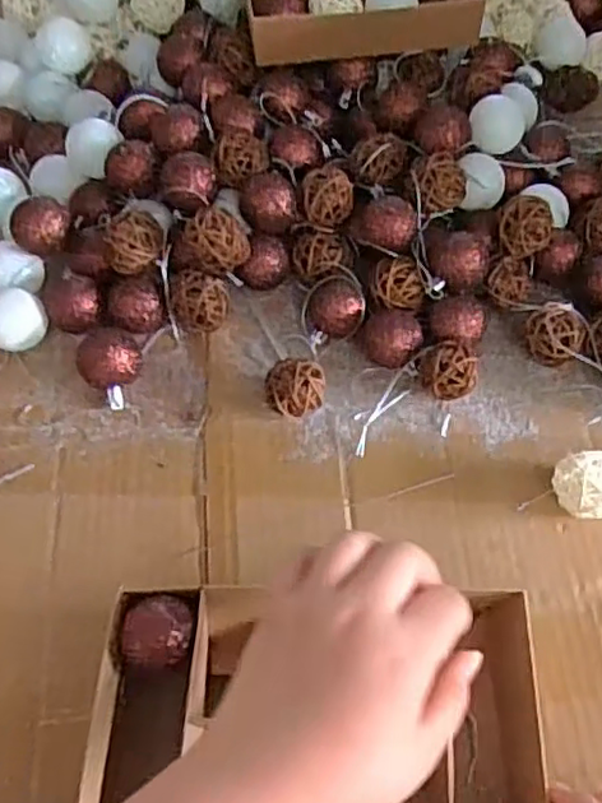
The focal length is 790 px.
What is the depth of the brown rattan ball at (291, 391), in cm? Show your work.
Opposite edges: (264, 387), (325, 387)
True size ≈ 3.7 cm
Apparent size = 325 − 264 = 61 px
Depth = focal length × true size / apparent size = 790 × 3.7 / 61 = 47.9 cm
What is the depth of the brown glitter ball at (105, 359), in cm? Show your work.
Opposite edges: (75, 358), (142, 358)
True size ≈ 4.1 cm
Apparent size = 142 − 75 = 67 px
Depth = focal length × true size / apparent size = 790 × 4.1 / 67 = 48.3 cm
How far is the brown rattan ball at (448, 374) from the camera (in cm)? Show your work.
Opposite edges: (448, 340), (448, 401)
True size ≈ 3.7 cm
Apparent size = 401 − 340 = 61 px
Depth = focal length × true size / apparent size = 790 × 3.7 / 61 = 47.9 cm
